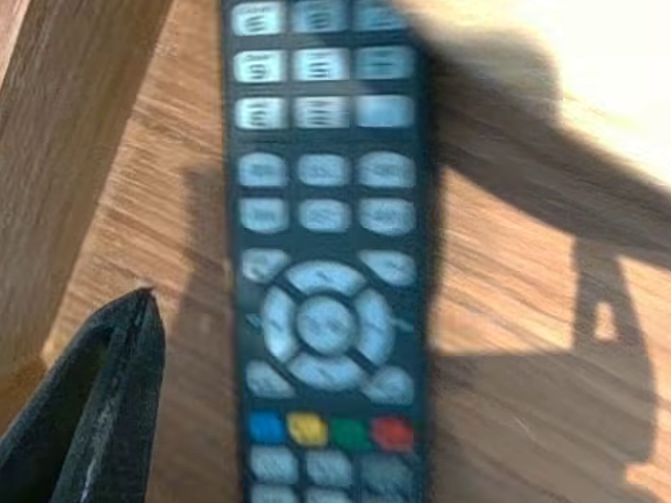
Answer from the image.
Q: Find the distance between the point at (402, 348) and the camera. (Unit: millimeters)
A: Roughly 212 millimeters.
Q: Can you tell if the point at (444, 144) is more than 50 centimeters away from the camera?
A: No.
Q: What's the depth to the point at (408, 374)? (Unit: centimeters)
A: Roughly 21.2 centimeters.
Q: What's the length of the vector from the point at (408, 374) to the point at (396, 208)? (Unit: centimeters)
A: Roughly 4.1 centimeters.
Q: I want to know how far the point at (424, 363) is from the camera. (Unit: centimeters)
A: Roughly 21.6 centimeters.
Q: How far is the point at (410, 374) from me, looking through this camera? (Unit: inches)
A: Roughly 8.4 inches.
